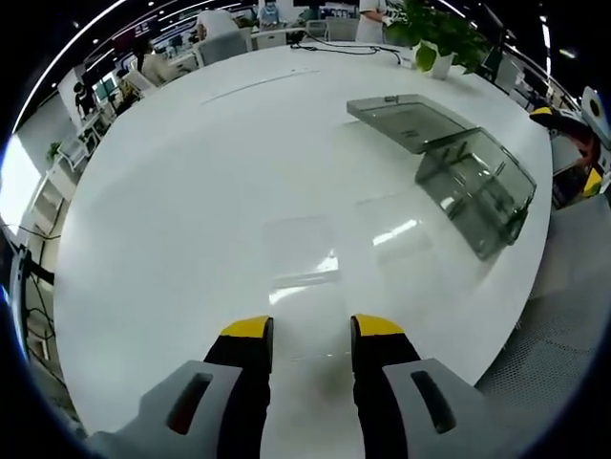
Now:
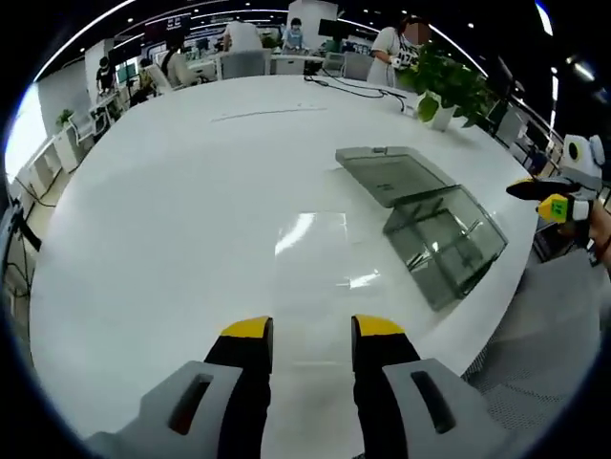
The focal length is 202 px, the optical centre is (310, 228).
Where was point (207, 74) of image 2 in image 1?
[188, 66]
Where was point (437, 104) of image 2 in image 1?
[435, 53]
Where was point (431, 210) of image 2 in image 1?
[457, 155]
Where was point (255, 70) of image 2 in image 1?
[236, 50]
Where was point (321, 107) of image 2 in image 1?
[316, 69]
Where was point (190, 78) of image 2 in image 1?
[172, 74]
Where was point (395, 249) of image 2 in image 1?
[431, 196]
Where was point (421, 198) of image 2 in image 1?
[447, 142]
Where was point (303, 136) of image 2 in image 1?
[305, 97]
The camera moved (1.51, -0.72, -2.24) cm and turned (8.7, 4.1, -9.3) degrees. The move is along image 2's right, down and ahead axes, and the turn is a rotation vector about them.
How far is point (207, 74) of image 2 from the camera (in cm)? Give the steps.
Match in image 1: (188, 66)
Lens distortion: too large to triangulate
Depth ≈ 119.1 cm
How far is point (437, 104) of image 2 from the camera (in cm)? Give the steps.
Match in image 1: (435, 53)
Lens distortion: too large to triangulate
Depth ≈ 46.0 cm
